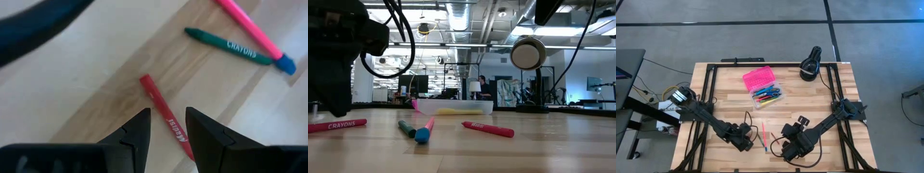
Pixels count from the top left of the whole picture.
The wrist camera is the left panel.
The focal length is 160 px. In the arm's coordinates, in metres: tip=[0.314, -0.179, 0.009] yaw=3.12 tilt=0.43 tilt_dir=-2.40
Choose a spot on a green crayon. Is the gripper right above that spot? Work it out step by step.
Green crayon: at (226, 45)
Going straight down, the gripper lands at: (162, 111)
Offset right in the image ≈ 0.054 m
Offset up in the image ≈ 0.053 m
Image right, in the arm's axes = (cos(yaw), sin(yaw)) = (cos(3.12), sin(3.12)) = (-1.000, 0.022)
Image up, in the arm's axes = (-sin(yaw), cos(yaw)) = (-0.022, -1.000)
Move = offset right · image right + offset up · image up = 0.054 · (-1.000, 0.022) + 0.053 · (-0.022, -1.000) = (-0.055, -0.052) m
Goal = tip + move = (0.314, -0.179) + (-0.055, -0.052) = (0.259, -0.231) m
Length of the move = √((-0.055)² + (-0.052)²) = 0.076 m
Lined up (within 0.02 m)? 0.076 ≥ 0.02, so no
